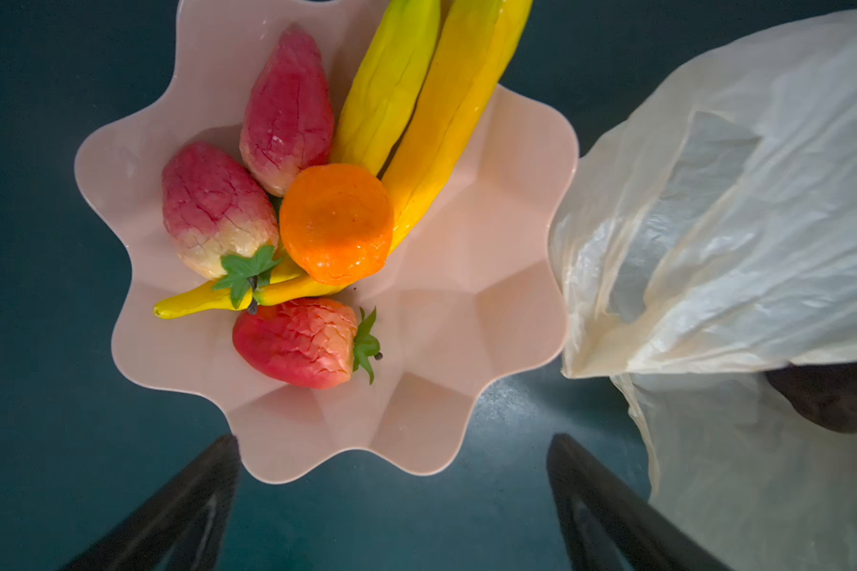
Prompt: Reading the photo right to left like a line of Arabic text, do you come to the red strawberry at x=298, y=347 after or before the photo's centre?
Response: After.

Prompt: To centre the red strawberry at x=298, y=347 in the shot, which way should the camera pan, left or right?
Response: Left.

